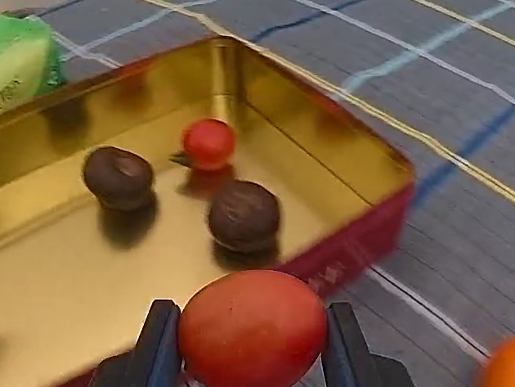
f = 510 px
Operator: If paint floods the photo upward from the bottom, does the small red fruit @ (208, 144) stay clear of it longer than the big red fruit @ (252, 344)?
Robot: Yes
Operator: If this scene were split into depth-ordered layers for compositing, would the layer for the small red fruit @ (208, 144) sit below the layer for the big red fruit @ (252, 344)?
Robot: Yes
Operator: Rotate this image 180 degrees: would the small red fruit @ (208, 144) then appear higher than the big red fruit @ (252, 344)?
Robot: No
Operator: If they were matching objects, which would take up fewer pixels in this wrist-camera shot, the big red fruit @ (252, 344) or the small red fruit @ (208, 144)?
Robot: The small red fruit
